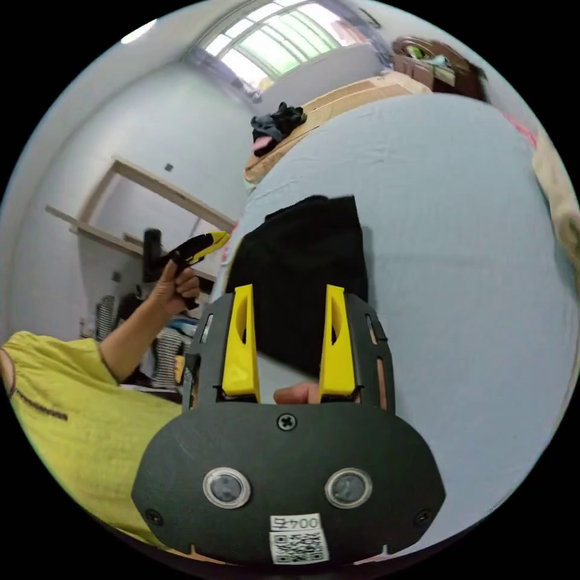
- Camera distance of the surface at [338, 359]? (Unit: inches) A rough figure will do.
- 3 inches
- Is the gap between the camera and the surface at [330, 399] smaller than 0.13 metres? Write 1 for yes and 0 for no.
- 1
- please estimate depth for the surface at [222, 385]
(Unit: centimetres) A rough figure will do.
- 6 centimetres
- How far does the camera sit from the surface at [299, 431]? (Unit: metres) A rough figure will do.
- 0.04 metres
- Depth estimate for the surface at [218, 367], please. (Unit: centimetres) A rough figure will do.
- 7 centimetres
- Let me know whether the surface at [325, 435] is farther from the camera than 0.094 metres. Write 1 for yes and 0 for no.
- 0
